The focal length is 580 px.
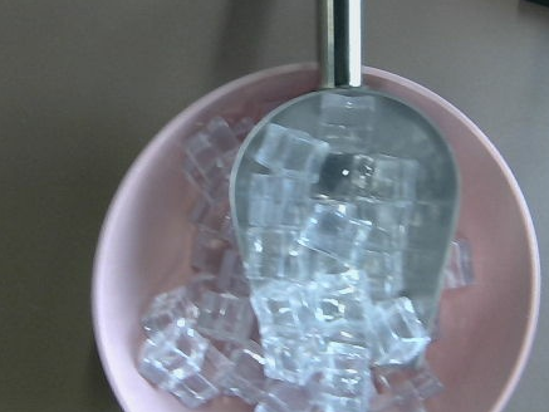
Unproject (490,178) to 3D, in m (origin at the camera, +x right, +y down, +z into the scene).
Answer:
(0.103, -0.013, 0.278)

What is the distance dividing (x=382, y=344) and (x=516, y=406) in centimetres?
16.0

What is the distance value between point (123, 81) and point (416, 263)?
19.5cm

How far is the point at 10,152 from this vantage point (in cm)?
33.1

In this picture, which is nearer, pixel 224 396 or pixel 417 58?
pixel 224 396

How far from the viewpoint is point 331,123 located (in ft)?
0.856

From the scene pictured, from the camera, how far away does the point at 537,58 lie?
0.371 m

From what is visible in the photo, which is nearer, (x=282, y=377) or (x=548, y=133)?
(x=282, y=377)

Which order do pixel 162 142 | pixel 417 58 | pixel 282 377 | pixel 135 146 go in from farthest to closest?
pixel 417 58 → pixel 135 146 → pixel 282 377 → pixel 162 142

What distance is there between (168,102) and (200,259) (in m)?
0.095

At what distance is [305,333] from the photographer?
267 millimetres

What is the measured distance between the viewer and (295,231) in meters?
0.262

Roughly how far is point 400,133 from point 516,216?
2.69 inches

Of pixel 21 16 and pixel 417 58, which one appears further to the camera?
pixel 417 58

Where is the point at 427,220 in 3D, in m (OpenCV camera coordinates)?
(0.070, 0.007, 0.270)

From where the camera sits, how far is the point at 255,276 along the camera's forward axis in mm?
262

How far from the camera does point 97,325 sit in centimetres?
24.2

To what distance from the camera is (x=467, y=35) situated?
1.199ft

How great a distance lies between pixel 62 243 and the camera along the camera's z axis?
13.22 inches

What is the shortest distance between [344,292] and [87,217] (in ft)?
0.537

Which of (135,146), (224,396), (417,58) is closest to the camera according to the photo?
(224,396)

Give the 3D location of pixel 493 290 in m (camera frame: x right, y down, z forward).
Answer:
(0.110, 0.043, 0.299)

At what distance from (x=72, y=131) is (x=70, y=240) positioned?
0.064 m
